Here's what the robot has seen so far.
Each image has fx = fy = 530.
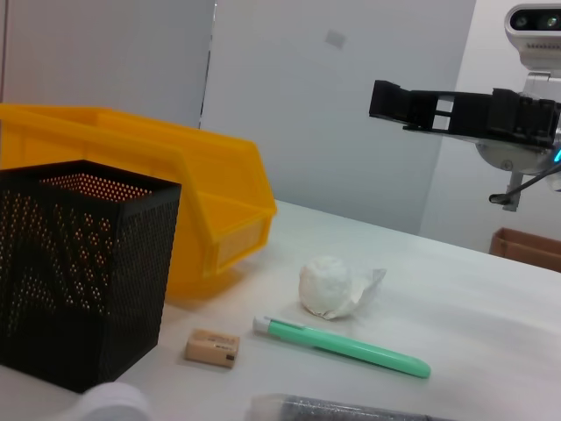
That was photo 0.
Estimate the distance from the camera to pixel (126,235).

The camera sees pixel (126,235) at a depth of 273 mm.

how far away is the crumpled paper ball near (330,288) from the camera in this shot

The camera sees the crumpled paper ball near (330,288) at a depth of 419 mm.

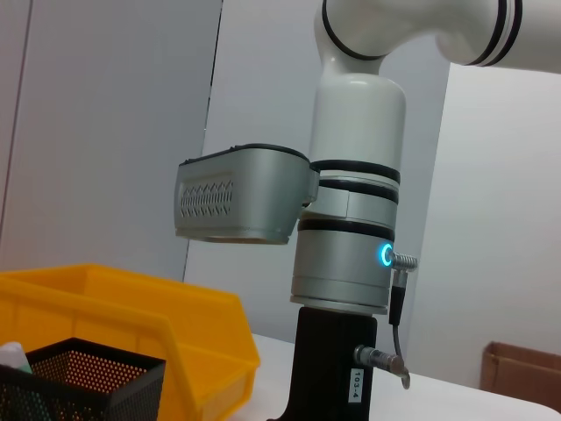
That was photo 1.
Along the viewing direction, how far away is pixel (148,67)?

The camera is separated from pixel (148,67) by 765 mm.

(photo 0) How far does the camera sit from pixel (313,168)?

The range from the camera to pixel (313,168) is 894 mm.

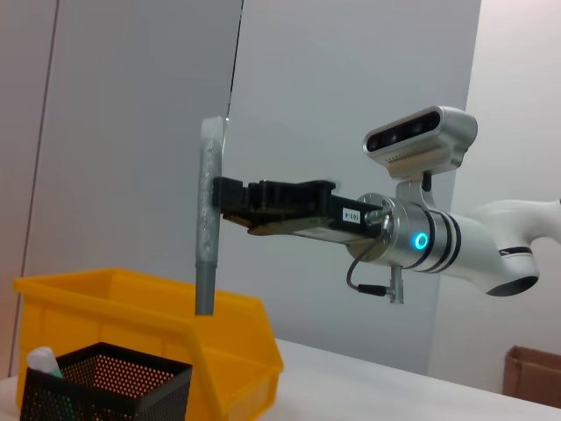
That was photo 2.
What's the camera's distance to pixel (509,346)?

The depth of pixel (509,346) is 2626 mm.

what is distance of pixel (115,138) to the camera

The photo places pixel (115,138) at a depth of 672 mm.

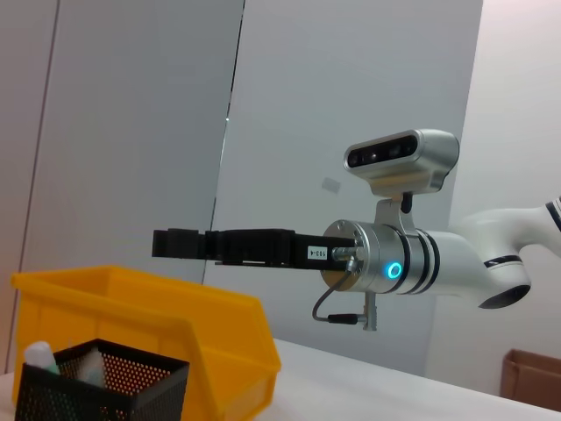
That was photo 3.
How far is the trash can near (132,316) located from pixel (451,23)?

The real-world distance between the trash can near (132,316) and pixel (451,23) is approximately 738 mm.

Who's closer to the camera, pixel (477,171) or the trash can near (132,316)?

Of pixel (477,171) and the trash can near (132,316), the lower depth value goes to the trash can near (132,316).

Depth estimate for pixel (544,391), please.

In this image, the depth of pixel (544,391) is roughly 2254 mm.

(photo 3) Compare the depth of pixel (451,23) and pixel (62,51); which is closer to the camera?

Of pixel (451,23) and pixel (62,51), the shallower in depth is pixel (62,51).

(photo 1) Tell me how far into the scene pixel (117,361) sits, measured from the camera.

Looking through the camera, pixel (117,361) is about 354 mm away.

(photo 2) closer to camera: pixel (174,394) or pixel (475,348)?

Checking pixel (174,394) against pixel (475,348), the one with less depth is pixel (174,394).

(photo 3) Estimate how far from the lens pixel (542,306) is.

The range from the camera to pixel (542,306) is 2609 mm.

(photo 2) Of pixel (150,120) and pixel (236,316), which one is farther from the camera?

Measured from the camera, the farther of pixel (236,316) and pixel (150,120) is pixel (150,120).

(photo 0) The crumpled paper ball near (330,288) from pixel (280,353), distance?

The actual distance between the crumpled paper ball near (330,288) and pixel (280,353) is close to 75 mm.

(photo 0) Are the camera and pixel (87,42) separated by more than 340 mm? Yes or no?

yes

